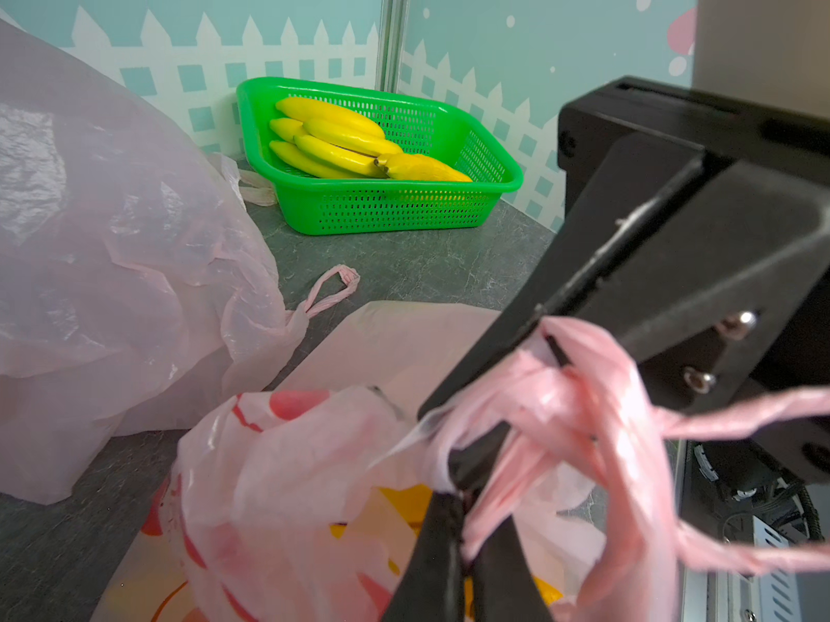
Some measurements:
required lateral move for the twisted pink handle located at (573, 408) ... right
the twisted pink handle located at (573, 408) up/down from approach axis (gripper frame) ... up by 4.5 cm
